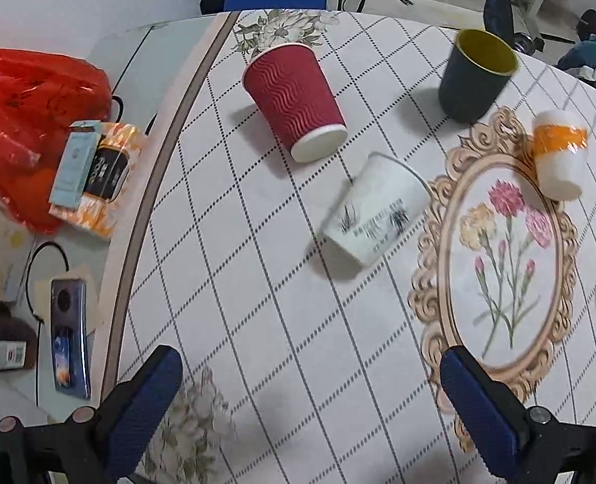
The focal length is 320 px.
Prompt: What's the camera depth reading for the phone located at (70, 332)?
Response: 0.325 metres

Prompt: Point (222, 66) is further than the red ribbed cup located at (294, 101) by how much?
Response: 0.110 metres

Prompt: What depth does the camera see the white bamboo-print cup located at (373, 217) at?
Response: 0.256 metres

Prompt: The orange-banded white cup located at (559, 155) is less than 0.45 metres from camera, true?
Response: Yes

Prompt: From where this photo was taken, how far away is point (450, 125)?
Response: 0.330 metres

